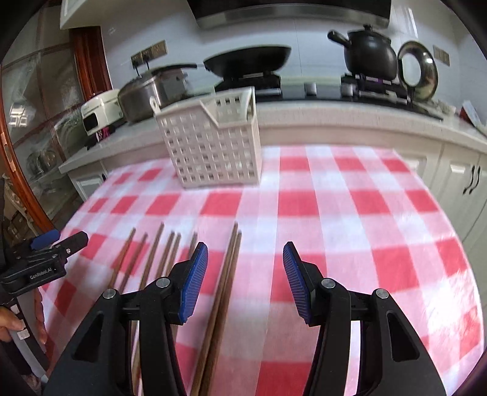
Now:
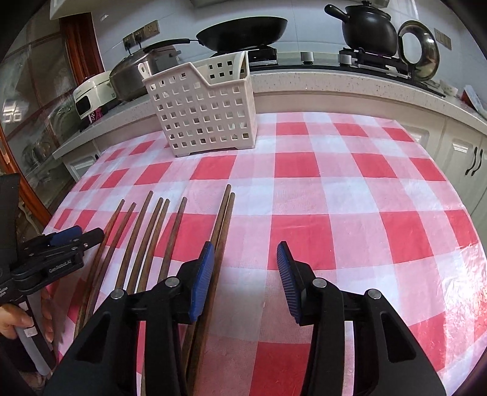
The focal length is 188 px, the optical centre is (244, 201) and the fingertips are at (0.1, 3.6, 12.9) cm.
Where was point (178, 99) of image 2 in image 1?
[188, 136]
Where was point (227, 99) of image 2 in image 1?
[235, 139]
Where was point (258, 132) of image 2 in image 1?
[262, 167]
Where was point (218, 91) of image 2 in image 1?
[226, 131]
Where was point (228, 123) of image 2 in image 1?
[235, 162]
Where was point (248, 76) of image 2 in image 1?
[254, 116]
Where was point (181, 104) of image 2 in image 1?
[191, 141]
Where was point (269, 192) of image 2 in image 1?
[272, 231]
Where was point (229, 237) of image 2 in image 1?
[236, 273]
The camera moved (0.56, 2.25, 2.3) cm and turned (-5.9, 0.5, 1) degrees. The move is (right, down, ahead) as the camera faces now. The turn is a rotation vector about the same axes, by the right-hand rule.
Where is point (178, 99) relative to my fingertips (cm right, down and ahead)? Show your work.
Same point in image 1: (188, 136)
Lens distortion: too large to triangulate
Depth by eye: about 22.6 cm
Right of the camera: about -9.4 cm
Down from the camera: about -14.5 cm
Offset = (right, down, depth) - fingertips = (-9.4, -14.5, 22.6) - (0.1, 3.6, 12.9) = (-9.5, -18.1, 9.7) cm
Between the fingers? no
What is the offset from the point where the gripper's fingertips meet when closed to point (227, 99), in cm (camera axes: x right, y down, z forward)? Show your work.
Same point in image 1: (235, 139)
Lens distortion: too large to triangulate
Depth by eye: about 22.2 cm
Right of the camera: about -2.3 cm
Down from the camera: about -13.5 cm
Offset = (right, down, depth) - fingertips = (-2.3, -13.5, 22.2) - (0.1, 3.6, 12.9) = (-2.4, -17.1, 9.3) cm
Between the fingers? no
